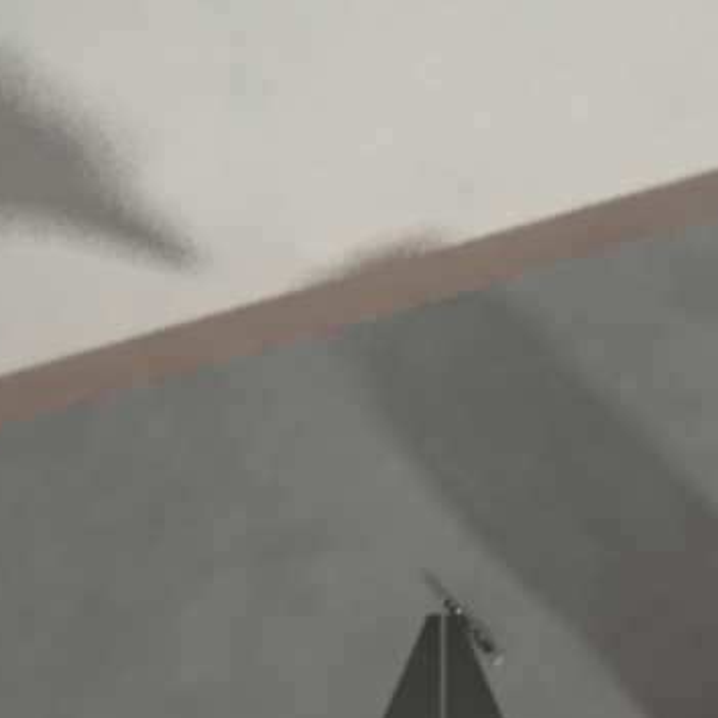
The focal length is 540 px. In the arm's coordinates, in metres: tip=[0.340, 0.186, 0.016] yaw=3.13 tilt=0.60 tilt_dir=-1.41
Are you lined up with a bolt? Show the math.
Bolt: at (474, 633)
Going straight down, the gripper lands at: (473, 634)
Error right in the picture ≈ 0.001 m
Error up in the picture ≈ 0.000 m
Picture right, in the arm's axes = (cos(yaw), sin(yaw)) = (cos(3.13), sin(3.13)) = (-1.000, 0.012)
Picture up, in the arm's axes = (-sin(yaw), cos(yaw)) = (-0.012, -1.000)
Move = error right × picture right + error up × picture up = 0.001 × (-1.000, 0.012) + 0.000 × (-0.012, -1.000) = (-0.001, 0.000) m
Goal = tip + move = (0.340, 0.186) + (-0.001, 0.000) = (0.339, 0.186) m
Distance to move = √((-0.001)² + 0.000²) = 0.001 m
Lined up (within 0.02 m)? 0.001 < 0.02, so yes
